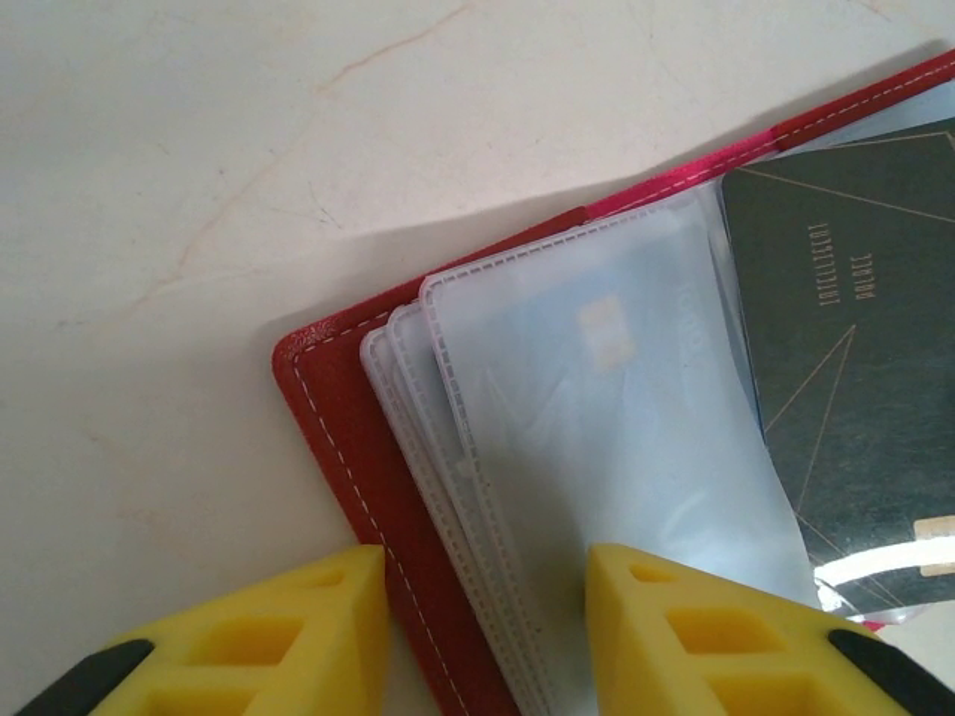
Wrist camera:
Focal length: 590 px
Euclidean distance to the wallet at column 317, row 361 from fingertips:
4cm
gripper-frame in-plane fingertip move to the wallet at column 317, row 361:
3cm to the left, 3cm up
